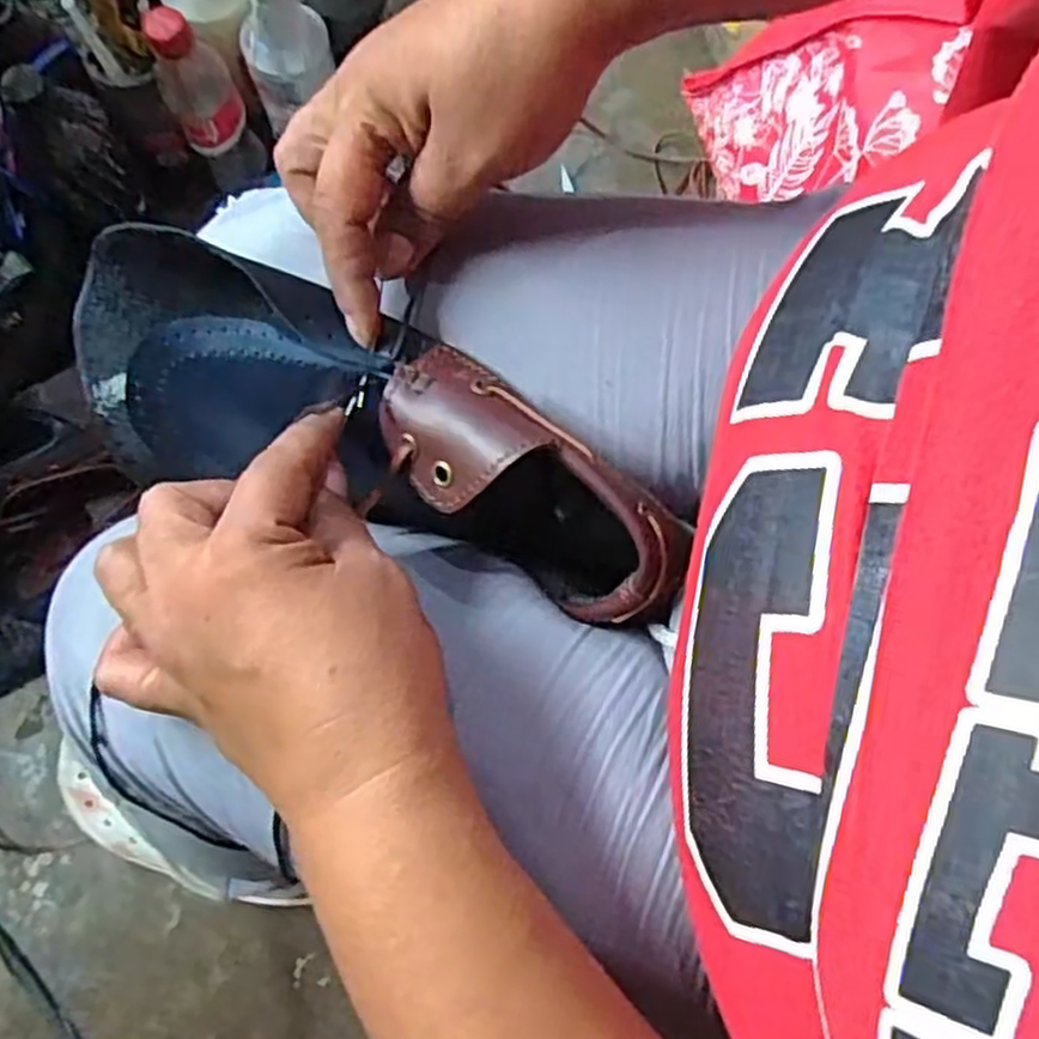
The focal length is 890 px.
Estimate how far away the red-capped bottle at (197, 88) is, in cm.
70.0
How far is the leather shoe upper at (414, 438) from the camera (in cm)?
32.4
